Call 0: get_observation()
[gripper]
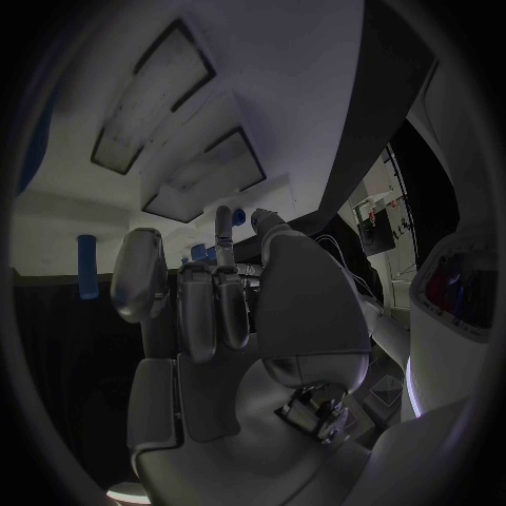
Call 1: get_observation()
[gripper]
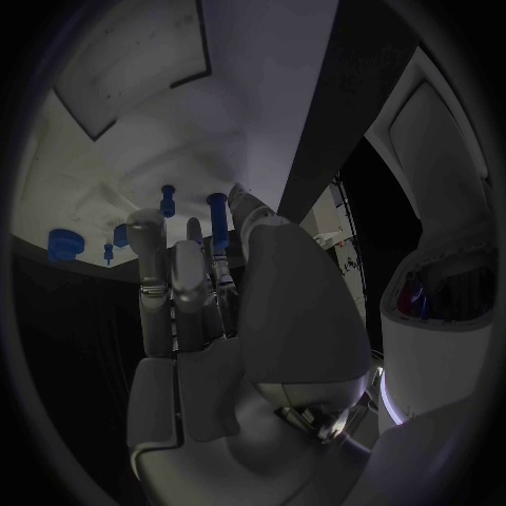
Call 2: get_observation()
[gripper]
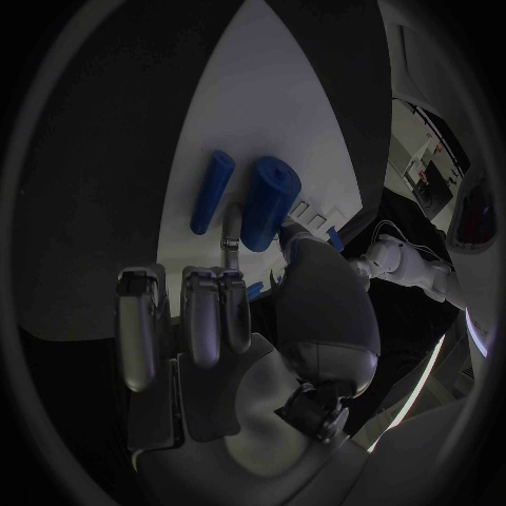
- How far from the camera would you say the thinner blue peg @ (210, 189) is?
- Roughly 75 mm.
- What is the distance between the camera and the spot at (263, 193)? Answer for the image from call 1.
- That's 163 mm.
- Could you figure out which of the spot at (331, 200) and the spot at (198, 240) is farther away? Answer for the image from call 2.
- The spot at (331, 200) is further.
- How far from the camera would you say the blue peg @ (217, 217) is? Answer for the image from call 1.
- Roughly 129 mm from the viewpoint.
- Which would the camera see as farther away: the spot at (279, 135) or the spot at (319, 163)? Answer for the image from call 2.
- The spot at (319, 163), by depth.
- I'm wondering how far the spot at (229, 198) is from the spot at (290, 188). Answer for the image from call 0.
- Just about 62 mm.
